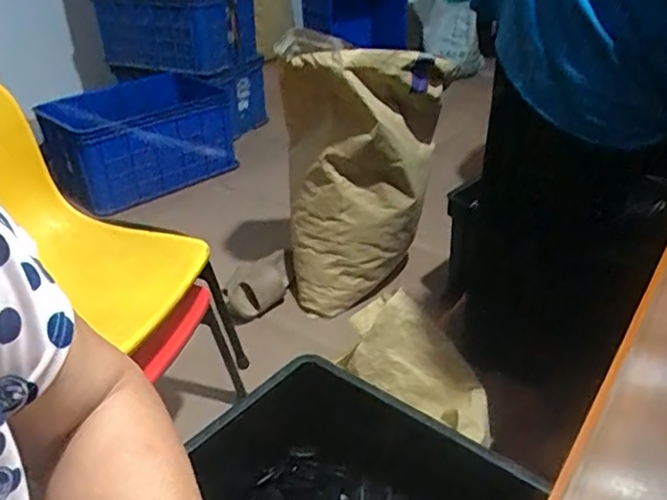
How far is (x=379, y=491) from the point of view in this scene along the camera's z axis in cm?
89.4

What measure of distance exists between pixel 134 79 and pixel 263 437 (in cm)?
215.9

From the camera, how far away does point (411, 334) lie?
111.9 centimetres

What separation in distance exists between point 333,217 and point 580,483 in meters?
1.086

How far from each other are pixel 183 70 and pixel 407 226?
147.7cm

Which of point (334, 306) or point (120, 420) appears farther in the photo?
point (334, 306)

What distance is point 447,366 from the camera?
1093 millimetres

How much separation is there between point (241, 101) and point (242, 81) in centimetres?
8.7

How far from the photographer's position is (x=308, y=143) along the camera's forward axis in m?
1.349

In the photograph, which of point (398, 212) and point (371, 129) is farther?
point (398, 212)

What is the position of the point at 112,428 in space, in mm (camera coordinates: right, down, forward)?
(-115, 93, 309)

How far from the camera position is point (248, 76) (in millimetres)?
2584

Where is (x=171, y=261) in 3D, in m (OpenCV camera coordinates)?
(-0.295, 0.020, 1.077)

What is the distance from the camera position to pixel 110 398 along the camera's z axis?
1.049 feet

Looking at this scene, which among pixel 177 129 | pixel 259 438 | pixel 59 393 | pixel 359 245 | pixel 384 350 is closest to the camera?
pixel 59 393

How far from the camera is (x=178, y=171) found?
2624 millimetres

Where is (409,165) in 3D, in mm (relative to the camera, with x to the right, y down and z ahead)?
(181, -199, 1397)

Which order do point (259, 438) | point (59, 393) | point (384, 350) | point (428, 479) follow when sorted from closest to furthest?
point (59, 393) → point (428, 479) → point (259, 438) → point (384, 350)

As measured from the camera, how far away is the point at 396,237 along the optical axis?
154.0cm

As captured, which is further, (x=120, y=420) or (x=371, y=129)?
(x=371, y=129)

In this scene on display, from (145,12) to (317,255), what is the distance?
1.678 m

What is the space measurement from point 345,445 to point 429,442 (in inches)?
6.05

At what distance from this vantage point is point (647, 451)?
1.359ft
